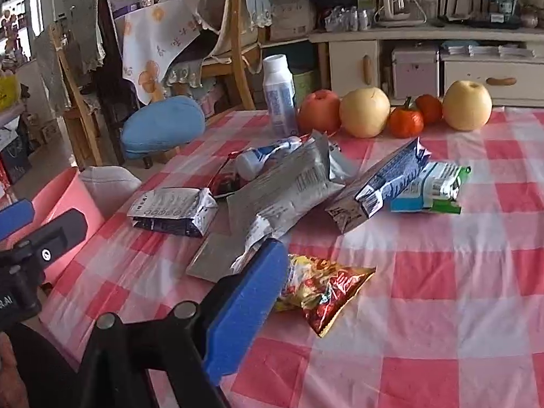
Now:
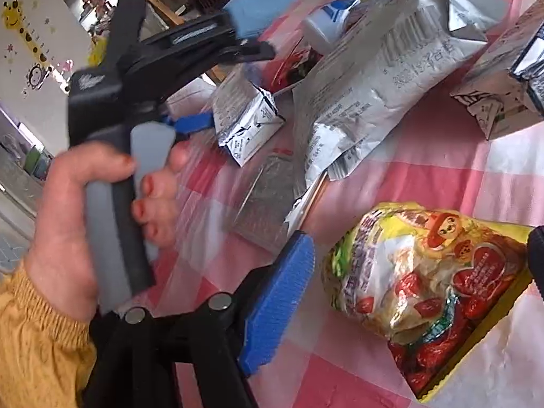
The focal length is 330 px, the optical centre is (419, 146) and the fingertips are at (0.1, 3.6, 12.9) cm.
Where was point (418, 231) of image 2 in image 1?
[312, 263]
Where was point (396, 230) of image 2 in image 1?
[303, 261]
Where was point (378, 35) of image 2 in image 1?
[293, 175]
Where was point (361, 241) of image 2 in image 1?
[289, 264]
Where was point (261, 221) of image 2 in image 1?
[210, 268]
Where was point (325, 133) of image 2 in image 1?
[261, 221]
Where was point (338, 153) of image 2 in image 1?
[263, 235]
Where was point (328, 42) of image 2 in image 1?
[253, 172]
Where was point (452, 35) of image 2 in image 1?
[330, 181]
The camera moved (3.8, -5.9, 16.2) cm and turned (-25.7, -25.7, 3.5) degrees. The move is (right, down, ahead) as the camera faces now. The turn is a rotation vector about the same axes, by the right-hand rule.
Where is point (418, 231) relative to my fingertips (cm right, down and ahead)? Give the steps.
Same point in image 1: (312, 263)
Lens distortion: too large to triangulate
Depth by eye ≈ 12.5 cm
Right of the camera = (x - centre x) * depth / focal length = (418 - 419) * 12.5 / 330 = 0.0 cm
Down from the camera = (y - centre y) * depth / focal length = (231 - 146) * 12.5 / 330 = 3.2 cm
From the fingertips = (right, down, depth) - fingertips = (0.0, 3.2, 12.5) - (0.1, 3.6, 12.9) = (-0.1, -0.4, -0.4) cm
Would closing now pinch that exact spot? yes
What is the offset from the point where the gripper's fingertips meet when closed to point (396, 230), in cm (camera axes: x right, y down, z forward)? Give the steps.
Same point in image 1: (303, 261)
Lens distortion: too large to triangulate
Depth by eye ≈ 12.3 cm
Right of the camera = (x - centre x) * depth / focal length = (396 - 419) * 12.3 / 330 = -0.9 cm
Down from the camera = (y - centre y) * depth / focal length = (230 - 146) * 12.3 / 330 = 3.1 cm
From the fingertips = (right, down, depth) - fingertips = (-0.9, 3.1, 12.3) - (0.1, 3.6, 12.9) = (-1.0, -0.5, -0.6) cm
Would closing now pinch that exact spot? yes
